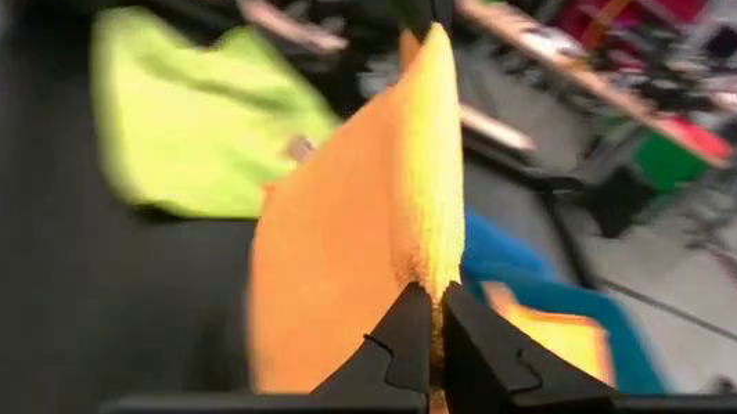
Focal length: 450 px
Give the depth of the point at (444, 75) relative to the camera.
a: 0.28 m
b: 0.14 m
b
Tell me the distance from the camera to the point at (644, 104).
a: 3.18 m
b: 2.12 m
b
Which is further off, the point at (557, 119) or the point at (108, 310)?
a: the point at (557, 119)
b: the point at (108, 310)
a
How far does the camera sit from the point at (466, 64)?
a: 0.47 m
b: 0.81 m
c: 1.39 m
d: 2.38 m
d
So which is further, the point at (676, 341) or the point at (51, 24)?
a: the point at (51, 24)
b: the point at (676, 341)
b
